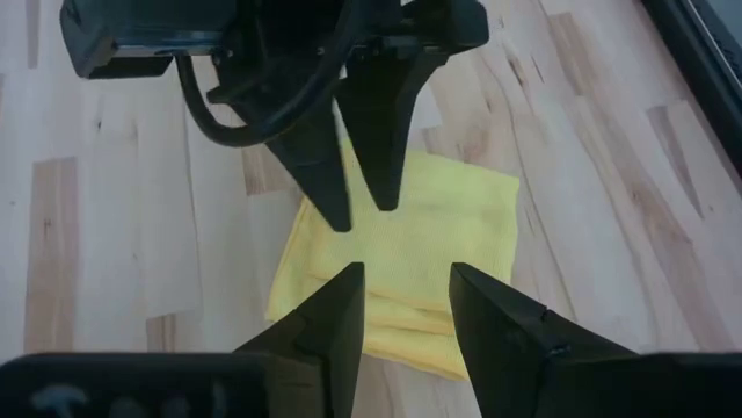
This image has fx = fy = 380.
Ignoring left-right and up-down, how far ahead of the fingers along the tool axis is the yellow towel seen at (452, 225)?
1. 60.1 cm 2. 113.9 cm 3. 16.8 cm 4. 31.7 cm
3. 16.8 cm
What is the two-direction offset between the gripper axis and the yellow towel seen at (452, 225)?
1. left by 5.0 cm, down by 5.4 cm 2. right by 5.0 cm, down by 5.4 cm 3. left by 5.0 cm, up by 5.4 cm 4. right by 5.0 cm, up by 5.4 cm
2. right by 5.0 cm, down by 5.4 cm
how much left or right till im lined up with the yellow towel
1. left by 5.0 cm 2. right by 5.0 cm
2. right by 5.0 cm
